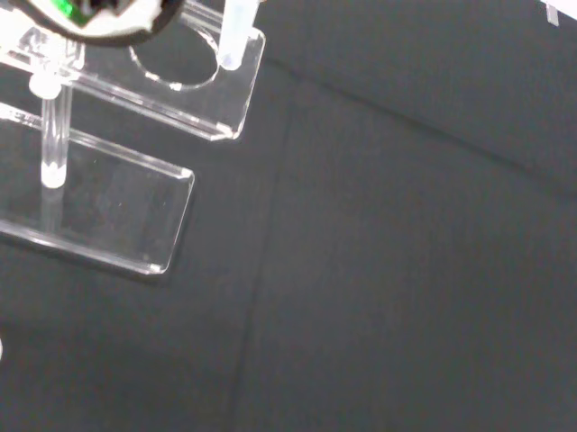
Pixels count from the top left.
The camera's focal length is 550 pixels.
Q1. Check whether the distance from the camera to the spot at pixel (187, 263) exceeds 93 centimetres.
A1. No.

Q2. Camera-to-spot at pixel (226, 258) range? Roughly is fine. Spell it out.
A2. Forty-six centimetres.

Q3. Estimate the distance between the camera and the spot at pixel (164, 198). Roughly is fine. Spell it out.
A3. Forty-six centimetres.

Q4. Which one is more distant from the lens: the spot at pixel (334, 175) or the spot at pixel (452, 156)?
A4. The spot at pixel (452, 156).

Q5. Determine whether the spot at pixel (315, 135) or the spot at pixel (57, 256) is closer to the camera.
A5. The spot at pixel (57, 256).

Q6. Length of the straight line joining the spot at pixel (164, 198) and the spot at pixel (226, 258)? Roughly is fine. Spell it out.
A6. Seven centimetres.

